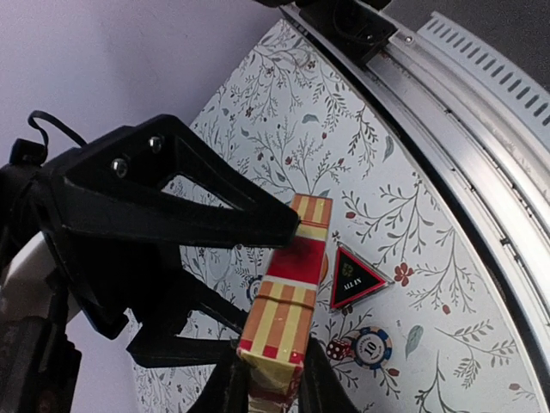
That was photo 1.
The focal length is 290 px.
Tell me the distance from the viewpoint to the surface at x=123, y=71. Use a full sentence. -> From where the picture was taken, the surface at x=123, y=71 is about 0.509 meters away.
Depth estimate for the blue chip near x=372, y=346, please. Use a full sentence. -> The depth of the blue chip near x=372, y=346 is 0.226 meters.
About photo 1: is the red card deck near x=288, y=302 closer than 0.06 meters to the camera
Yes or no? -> no
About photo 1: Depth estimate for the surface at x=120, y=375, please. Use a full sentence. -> The surface at x=120, y=375 has a depth from the camera of 0.550 meters.
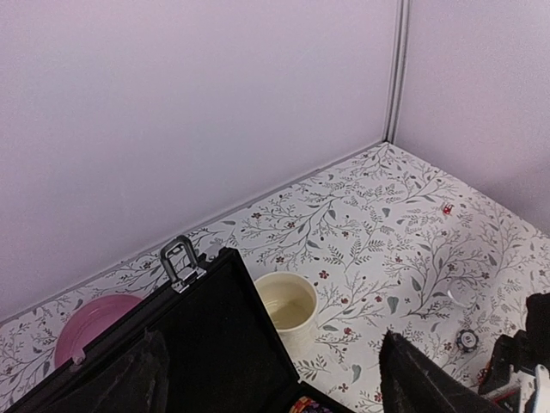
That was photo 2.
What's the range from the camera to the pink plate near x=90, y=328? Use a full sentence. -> The depth of the pink plate near x=90, y=328 is 0.382 meters.
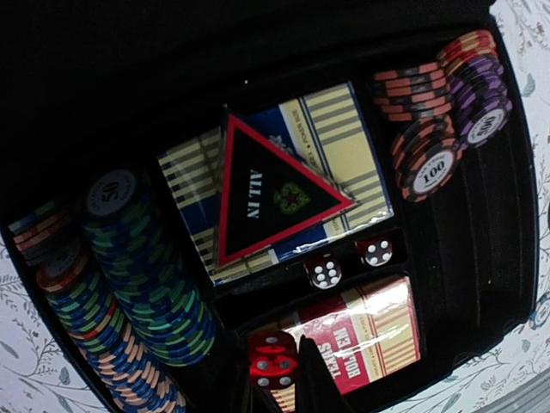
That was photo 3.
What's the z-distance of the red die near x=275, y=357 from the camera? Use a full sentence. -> The range from the camera to the red die near x=275, y=357 is 0.079 meters.
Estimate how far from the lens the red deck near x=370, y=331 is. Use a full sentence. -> Relative to the camera, the red deck near x=370, y=331 sits at a depth of 0.139 meters.
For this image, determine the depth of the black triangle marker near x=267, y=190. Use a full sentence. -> The distance from the camera to the black triangle marker near x=267, y=190 is 0.114 meters.
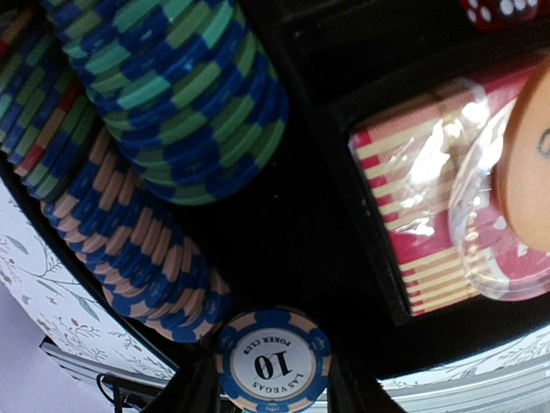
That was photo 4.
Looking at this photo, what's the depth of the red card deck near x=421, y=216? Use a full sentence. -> Measured from the camera, the red card deck near x=421, y=216 is 0.064 meters away.
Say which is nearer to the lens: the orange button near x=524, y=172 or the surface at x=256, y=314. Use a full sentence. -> Comparing the orange button near x=524, y=172 and the surface at x=256, y=314, the smaller distance from the camera belongs to the orange button near x=524, y=172.
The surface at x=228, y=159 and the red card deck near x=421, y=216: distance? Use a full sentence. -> The segment joining the surface at x=228, y=159 and the red card deck near x=421, y=216 has a length of 0.047 meters.
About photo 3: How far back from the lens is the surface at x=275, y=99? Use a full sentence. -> The surface at x=275, y=99 appears at a camera distance of 0.118 meters.
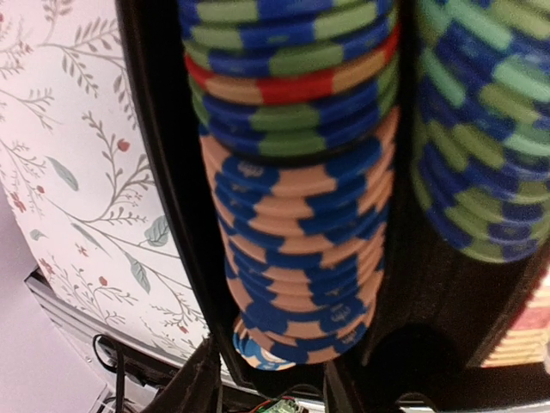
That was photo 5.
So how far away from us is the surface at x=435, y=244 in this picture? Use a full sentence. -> The camera's distance to the surface at x=435, y=244 comes out to 0.082 meters.
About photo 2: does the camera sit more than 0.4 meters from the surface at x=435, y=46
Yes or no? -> yes
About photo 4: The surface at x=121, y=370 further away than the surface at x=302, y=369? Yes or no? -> yes
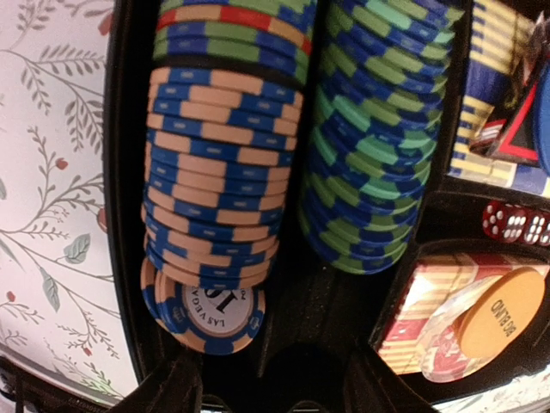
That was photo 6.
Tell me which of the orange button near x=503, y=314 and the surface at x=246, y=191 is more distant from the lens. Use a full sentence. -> Between the orange button near x=503, y=314 and the surface at x=246, y=191, the greater distance from the camera belongs to the orange button near x=503, y=314.
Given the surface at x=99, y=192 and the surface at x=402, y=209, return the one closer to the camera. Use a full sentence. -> Between the surface at x=99, y=192 and the surface at x=402, y=209, the one more in the foreground is the surface at x=402, y=209.
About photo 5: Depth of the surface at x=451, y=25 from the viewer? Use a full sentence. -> From the lens, the surface at x=451, y=25 is about 0.033 meters away.
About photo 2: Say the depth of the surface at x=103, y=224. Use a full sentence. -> The image puts the surface at x=103, y=224 at a depth of 0.467 meters.
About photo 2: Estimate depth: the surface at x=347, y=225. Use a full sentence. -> From where the picture was taken, the surface at x=347, y=225 is about 0.562 meters away.
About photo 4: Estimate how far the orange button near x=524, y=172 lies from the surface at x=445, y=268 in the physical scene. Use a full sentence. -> The actual distance between the surface at x=445, y=268 and the orange button near x=524, y=172 is close to 0.039 meters.
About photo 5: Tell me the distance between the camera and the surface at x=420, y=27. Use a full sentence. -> The estimated depth of the surface at x=420, y=27 from the camera is 0.039 meters.
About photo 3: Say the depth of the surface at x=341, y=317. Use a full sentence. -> From the look of it, the surface at x=341, y=317 is 0.136 meters from the camera.
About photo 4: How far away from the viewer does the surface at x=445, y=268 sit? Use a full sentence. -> Looking through the camera, the surface at x=445, y=268 is about 0.071 meters away.
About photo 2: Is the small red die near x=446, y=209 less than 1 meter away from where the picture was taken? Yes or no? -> yes
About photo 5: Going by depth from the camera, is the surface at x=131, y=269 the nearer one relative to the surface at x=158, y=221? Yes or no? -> no
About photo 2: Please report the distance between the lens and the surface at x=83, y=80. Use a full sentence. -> Measured from the camera, the surface at x=83, y=80 is 0.338 meters away.
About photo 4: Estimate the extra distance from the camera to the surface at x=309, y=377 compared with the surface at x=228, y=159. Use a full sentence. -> From the camera, the surface at x=309, y=377 is more distant than the surface at x=228, y=159 by 0.033 meters.
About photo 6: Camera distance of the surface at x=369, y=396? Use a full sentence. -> From where the picture was taken, the surface at x=369, y=396 is about 0.068 meters away.
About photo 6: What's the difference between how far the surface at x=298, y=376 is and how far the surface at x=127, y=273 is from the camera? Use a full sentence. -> From the viewpoint, the surface at x=298, y=376 is farther than the surface at x=127, y=273 by approximately 0.036 meters.
